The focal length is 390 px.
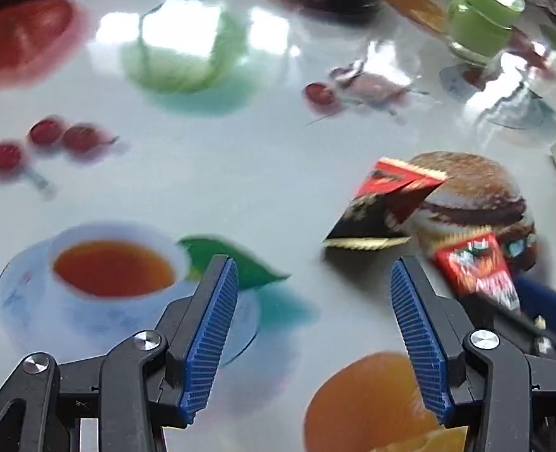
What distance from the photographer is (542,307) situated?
153mm

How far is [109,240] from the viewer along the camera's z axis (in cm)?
15.1

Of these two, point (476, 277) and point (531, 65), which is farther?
point (531, 65)

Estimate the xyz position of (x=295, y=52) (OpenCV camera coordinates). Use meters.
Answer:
(0.010, -0.107, 0.223)

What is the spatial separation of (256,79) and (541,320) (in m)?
0.199

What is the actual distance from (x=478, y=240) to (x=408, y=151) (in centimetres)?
6.5

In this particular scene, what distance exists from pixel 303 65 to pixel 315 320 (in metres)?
0.150

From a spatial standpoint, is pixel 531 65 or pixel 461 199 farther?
pixel 531 65

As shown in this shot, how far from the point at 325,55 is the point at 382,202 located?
118 mm

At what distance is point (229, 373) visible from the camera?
0.460ft

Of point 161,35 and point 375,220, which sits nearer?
point 375,220

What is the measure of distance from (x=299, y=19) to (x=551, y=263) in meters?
0.234

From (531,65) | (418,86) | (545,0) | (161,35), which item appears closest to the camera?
(161,35)

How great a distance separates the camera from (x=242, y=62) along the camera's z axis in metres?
0.210

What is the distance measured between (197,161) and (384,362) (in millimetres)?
121

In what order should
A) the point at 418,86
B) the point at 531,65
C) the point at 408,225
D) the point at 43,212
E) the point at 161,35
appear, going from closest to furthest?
1. the point at 43,212
2. the point at 408,225
3. the point at 161,35
4. the point at 418,86
5. the point at 531,65

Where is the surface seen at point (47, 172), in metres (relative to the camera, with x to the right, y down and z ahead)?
(-0.108, -0.021, 0.156)

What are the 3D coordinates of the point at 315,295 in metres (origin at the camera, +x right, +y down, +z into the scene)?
(0.015, 0.029, 0.161)

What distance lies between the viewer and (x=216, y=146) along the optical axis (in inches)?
7.15

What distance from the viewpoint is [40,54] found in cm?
18.1

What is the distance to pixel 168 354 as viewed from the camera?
8.1 cm

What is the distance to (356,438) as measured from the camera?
137 mm

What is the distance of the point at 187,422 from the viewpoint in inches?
2.88
